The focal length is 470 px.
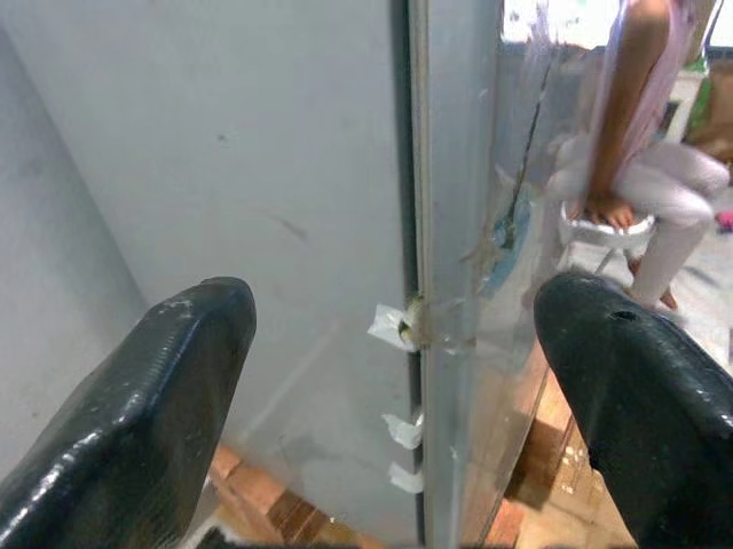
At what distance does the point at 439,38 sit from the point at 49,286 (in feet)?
1.881

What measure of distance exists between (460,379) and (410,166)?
6.65 inches

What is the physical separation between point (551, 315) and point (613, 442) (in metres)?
0.029

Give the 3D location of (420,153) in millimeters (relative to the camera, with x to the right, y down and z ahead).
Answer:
(28, -63, 247)

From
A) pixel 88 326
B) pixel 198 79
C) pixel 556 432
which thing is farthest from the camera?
pixel 556 432

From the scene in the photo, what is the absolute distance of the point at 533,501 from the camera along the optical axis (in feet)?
2.926

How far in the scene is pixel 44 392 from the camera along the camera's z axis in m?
0.606

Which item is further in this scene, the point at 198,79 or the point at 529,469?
the point at 529,469

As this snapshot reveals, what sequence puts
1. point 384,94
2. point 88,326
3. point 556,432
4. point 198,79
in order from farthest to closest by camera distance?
1. point 556,432
2. point 88,326
3. point 198,79
4. point 384,94

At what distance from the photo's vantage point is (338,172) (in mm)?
280

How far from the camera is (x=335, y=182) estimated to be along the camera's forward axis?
28.6 centimetres

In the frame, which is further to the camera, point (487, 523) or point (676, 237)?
point (676, 237)

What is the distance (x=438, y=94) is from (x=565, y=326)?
0.160 m

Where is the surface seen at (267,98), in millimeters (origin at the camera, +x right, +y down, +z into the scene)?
(-60, -104, 279)

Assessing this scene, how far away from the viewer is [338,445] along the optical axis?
0.531m

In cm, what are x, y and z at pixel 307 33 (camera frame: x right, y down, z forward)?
(-3.0, -12.1, 23.6)

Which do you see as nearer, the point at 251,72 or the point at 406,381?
the point at 251,72

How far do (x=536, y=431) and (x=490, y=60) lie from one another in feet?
2.545

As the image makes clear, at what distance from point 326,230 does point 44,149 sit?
410mm

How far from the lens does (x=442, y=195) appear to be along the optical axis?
0.252 metres

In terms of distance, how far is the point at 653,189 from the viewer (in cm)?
97.4

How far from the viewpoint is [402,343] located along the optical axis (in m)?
0.346

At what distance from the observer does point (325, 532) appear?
84.8cm
